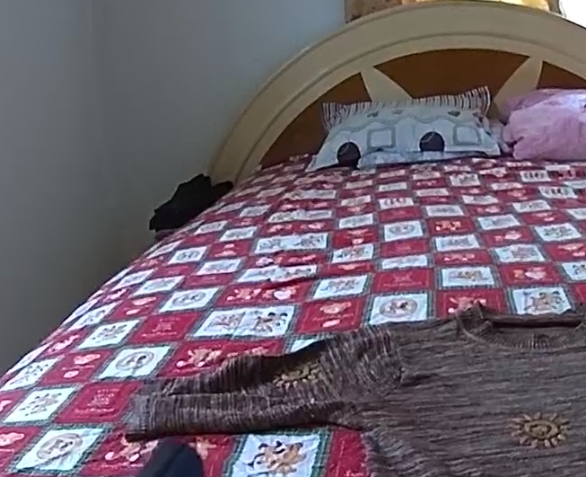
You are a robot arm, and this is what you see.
How far apart are pixel (508, 20) and pixel (183, 4) in real space, point to point? approx. 1.26 metres
Has pixel (284, 26) got more than 1.1 metres of space between it and the camera? Answer yes or no. yes
Give me the range from the camera to pixel (452, 305). approx. 0.68 metres
